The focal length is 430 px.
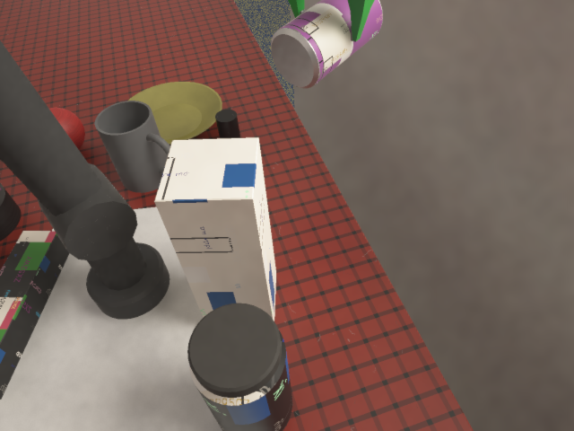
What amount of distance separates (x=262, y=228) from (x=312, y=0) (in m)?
1.00

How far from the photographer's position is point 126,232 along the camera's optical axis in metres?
0.40

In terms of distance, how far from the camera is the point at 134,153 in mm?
554

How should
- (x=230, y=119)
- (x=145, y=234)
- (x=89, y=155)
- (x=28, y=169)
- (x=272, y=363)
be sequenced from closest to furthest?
(x=272, y=363)
(x=28, y=169)
(x=145, y=234)
(x=230, y=119)
(x=89, y=155)

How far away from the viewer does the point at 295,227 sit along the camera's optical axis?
0.55m

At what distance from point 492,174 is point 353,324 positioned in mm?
336

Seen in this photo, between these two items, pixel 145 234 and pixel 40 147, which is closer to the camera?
pixel 40 147

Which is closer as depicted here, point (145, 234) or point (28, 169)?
point (28, 169)

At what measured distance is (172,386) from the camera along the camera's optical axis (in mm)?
426

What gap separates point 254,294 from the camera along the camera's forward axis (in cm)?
41.0

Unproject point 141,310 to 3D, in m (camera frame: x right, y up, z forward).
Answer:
(-0.157, -0.102, 0.469)

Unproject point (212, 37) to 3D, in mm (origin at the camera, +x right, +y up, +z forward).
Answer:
(-153, 365, 890)

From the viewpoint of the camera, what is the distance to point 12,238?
564 mm

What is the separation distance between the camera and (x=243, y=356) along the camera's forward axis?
0.985 feet

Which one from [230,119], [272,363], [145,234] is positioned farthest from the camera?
[230,119]

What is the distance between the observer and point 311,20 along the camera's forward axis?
1.426 feet

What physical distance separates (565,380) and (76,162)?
2.175 ft

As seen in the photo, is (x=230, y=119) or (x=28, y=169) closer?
(x=28, y=169)

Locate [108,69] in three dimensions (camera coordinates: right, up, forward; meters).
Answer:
(-0.339, 0.278, 0.828)

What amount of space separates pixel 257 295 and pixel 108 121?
13.07 inches

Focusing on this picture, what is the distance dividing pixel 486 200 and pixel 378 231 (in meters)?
0.49

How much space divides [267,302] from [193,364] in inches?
5.17

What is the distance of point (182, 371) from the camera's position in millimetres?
436
